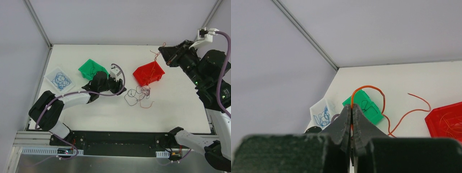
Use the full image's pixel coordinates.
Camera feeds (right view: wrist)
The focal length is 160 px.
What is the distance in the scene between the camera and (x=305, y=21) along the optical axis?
0.88 meters

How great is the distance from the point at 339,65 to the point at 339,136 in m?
1.06

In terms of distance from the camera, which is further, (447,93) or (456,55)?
(456,55)

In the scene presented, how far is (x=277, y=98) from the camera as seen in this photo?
2.843 feet

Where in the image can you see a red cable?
(370,86)

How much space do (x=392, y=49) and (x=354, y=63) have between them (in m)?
0.31

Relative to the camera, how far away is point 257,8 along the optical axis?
30.37 inches

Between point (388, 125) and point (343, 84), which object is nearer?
point (388, 125)

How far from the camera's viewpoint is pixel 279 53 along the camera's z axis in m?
0.86

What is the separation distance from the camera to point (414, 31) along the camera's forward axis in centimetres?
63.3

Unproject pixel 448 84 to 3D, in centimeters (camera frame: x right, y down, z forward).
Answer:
(40.9, -0.7, 60.3)

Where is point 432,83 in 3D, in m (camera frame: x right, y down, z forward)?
(0.369, -0.015, 0.644)

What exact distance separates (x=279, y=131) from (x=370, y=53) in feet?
2.23

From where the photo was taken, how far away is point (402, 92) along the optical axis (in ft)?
2.31

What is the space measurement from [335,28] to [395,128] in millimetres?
580

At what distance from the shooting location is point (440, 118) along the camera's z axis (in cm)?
52.0

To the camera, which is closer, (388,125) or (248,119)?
(388,125)

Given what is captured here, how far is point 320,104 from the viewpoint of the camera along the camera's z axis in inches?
34.85
